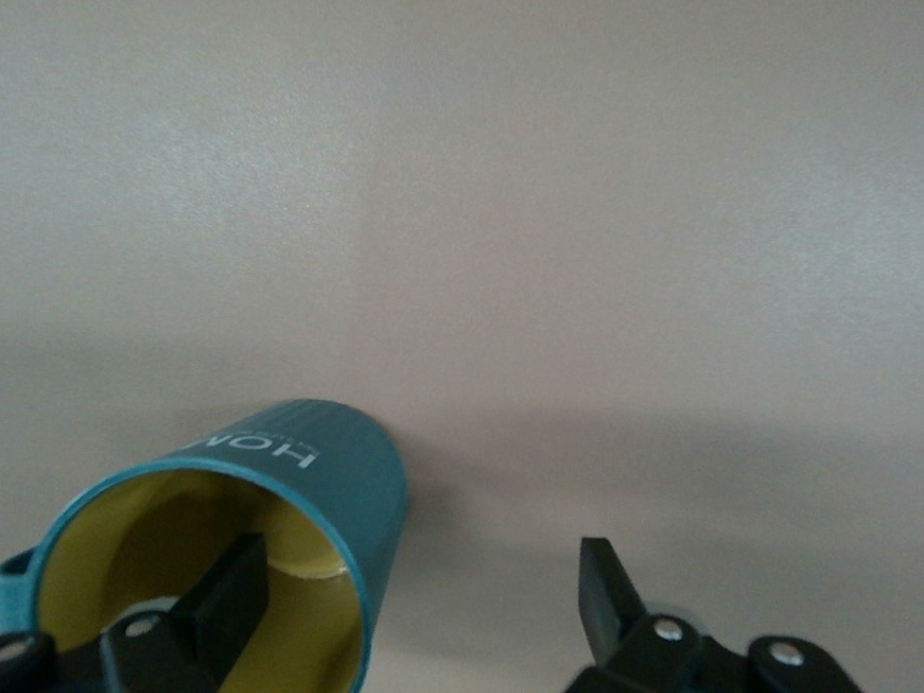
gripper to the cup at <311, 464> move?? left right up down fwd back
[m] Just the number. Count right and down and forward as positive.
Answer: -0.033, -0.028, -0.003
